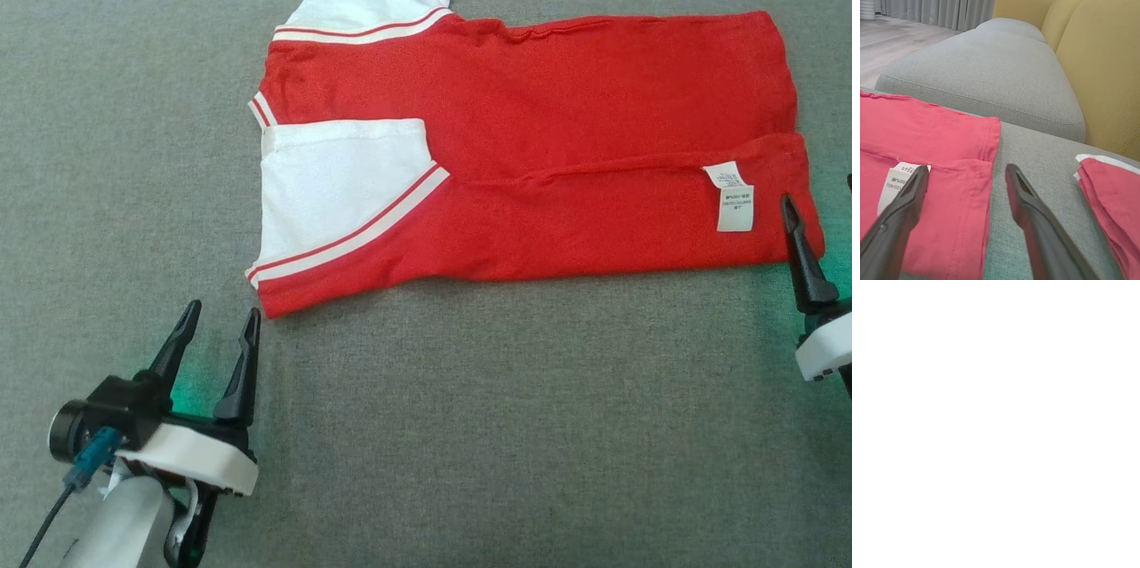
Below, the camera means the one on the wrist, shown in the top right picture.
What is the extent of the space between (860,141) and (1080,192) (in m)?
0.227

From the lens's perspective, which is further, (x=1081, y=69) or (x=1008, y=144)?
(x=1081, y=69)

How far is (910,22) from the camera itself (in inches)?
118.25

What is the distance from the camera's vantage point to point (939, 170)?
0.525 ft

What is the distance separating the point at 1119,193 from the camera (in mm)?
180

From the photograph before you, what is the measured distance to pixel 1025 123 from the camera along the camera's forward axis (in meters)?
0.448

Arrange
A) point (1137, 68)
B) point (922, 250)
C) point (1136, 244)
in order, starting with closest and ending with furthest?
point (922, 250) → point (1136, 244) → point (1137, 68)

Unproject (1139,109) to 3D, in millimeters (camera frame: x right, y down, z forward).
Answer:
(275, -59, 436)

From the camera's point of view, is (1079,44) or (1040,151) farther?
(1079,44)

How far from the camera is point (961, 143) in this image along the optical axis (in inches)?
8.08

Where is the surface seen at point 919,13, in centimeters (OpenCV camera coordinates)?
(-132.4, -210.4, 312.0)

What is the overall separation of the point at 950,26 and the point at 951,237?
12.226 feet

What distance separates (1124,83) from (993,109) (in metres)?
0.303

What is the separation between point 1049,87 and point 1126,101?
0.180 metres

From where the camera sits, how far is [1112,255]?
0.524 feet

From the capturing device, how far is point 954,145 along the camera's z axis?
0.201 metres

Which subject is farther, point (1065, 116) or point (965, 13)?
point (965, 13)

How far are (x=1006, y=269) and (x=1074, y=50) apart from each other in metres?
1.003

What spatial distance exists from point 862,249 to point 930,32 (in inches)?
124.91

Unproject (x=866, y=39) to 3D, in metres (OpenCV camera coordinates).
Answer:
(-1.352, -1.047, 1.808)

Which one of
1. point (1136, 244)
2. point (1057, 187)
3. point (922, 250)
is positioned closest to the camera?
point (922, 250)

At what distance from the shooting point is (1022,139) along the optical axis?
27.9 centimetres

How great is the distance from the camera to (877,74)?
1204 mm
